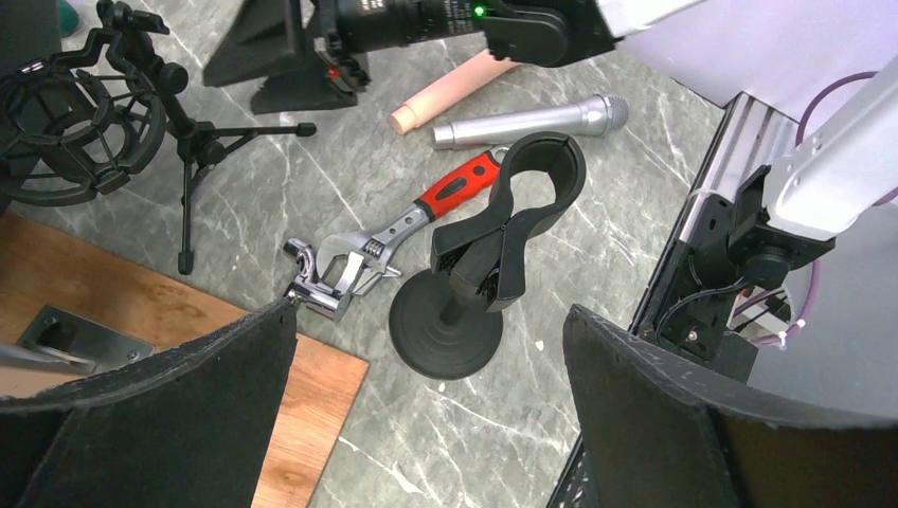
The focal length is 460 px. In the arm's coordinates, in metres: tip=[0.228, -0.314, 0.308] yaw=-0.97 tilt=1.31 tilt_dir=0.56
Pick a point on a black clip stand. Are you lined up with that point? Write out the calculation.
Black clip stand: pixel (463, 327)
Spot straight below the gripper: (389, 406)
Error right in the picture ≈ 0.064 m
Error up in the picture ≈ 0.072 m
Picture right, in the arm's axes = (cos(yaw), sin(yaw)) = (cos(-0.97), sin(-0.97)) = (0.565, -0.825)
Picture up, in the arm's axes = (-sin(yaw), cos(yaw)) = (0.825, 0.565)
Move = error right · picture right + error up · picture up = 0.064 · (0.565, -0.825) + 0.072 · (0.825, 0.565) = (0.096, -0.012) m
Target = tip + move = (0.228, -0.314) + (0.096, -0.012) = (0.324, -0.326) m
Distance to move = √(0.096² + (-0.012)²) = 0.097 m
Lined up (within 0.02 m)? 0.097 ≥ 0.02, so no
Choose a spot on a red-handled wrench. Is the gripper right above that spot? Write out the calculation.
Red-handled wrench: pixel (375, 242)
Spot straight below the gripper: (389, 406)
Error right in the picture ≈ -0.024 m
Error up in the picture ≈ 0.153 m
Picture right, in the arm's axes = (cos(yaw), sin(yaw)) = (cos(-0.97), sin(-0.97)) = (0.565, -0.825)
Picture up, in the arm's axes = (-sin(yaw), cos(yaw)) = (0.825, 0.565)
Move = error right · picture right + error up · picture up = -0.024 · (0.565, -0.825) + 0.153 · (0.825, 0.565) = (0.113, 0.106) m
Target = tip + move = (0.228, -0.314) + (0.113, 0.106) = (0.341, -0.208) m
Distance to move = √(0.113² + 0.106²) = 0.155 m
Lined up (within 0.02 m)? 0.155 ≥ 0.02, so no
